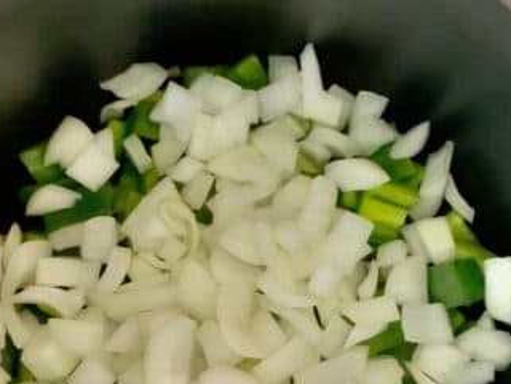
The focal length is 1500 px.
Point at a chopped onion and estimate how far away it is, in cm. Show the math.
Pixel: (433, 181)
Opposite edges: (420, 218), (449, 141)
Apparent span = √((449 - 420)² + (218 - 141)²) = 82 px
True span ≈ 2.9 cm
Depth = focal length × true span / apparent span = 1500 × 2.9 / 82 = 53.0 cm
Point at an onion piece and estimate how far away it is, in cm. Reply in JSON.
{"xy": [170, 362], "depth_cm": 50.3}
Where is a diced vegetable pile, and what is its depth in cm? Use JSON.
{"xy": [229, 328], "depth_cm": 50.8}
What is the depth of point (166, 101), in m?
0.53
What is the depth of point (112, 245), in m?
0.53
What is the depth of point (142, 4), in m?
0.51
